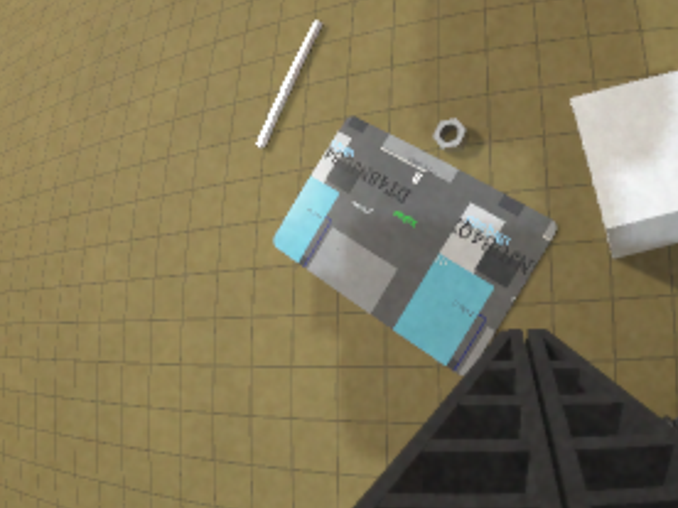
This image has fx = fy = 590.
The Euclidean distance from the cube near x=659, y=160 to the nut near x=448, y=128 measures 78 millimetres.
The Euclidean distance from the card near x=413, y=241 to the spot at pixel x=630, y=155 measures 77 millimetres.
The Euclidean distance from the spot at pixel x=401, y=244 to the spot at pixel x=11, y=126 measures 287 millimetres.
